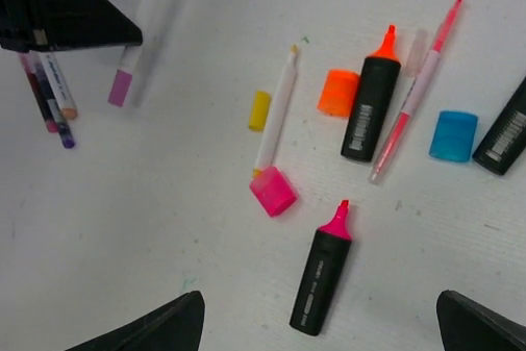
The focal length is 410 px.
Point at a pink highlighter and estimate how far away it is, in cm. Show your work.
Location: (332, 241)
Edge pixels: (302, 331), (346, 200)
Apparent span = √((346 − 302)² + (331 − 200)²) = 138 px
True span ≈ 9.8 cm
Distance from the camera = focal length × true span / apparent span = 410 × 9.8 / 138 = 29.1 cm
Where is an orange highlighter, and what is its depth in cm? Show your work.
Location: (381, 68)
Edge pixels: (354, 160), (394, 26)
Apparent span = √((394 − 354)² + (160 − 26)²) = 140 px
True span ≈ 10.1 cm
Distance from the camera = focal length × true span / apparent span = 410 × 10.1 / 140 = 29.6 cm
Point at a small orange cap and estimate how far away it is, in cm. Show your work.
Location: (337, 99)
Edge pixels: (332, 114), (344, 71)
Apparent span = √((344 − 332)² + (114 − 71)²) = 45 px
True span ≈ 3.2 cm
Distance from the camera = focal length × true span / apparent span = 410 × 3.2 / 45 = 29.2 cm
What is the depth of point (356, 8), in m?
0.317
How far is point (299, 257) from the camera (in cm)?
31.0
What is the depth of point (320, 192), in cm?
31.0
